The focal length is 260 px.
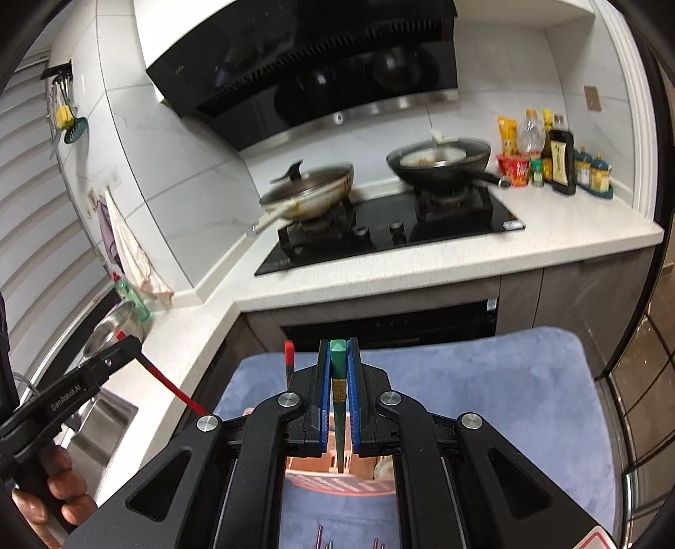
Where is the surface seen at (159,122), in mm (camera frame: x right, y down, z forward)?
(-569, -511, 562)

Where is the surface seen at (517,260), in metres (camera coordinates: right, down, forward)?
(0.377, -0.050, 0.460)

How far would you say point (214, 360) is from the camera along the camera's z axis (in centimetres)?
57.0

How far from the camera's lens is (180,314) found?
2.370 ft

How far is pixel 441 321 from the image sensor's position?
614mm

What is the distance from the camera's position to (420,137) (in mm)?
849

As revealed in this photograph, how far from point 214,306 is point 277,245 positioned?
0.306 m

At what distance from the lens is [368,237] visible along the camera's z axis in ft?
2.198

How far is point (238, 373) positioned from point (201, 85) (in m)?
0.822

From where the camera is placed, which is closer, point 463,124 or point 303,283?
point 303,283

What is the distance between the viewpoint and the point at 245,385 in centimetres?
48.6

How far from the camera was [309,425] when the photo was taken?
6.9 centimetres

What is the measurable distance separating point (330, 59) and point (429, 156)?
455mm

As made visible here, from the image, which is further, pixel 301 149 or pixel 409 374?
pixel 301 149

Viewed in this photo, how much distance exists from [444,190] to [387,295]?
0.355 m

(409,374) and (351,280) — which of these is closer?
(409,374)

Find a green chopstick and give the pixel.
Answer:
(338,401)

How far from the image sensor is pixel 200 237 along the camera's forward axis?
750mm
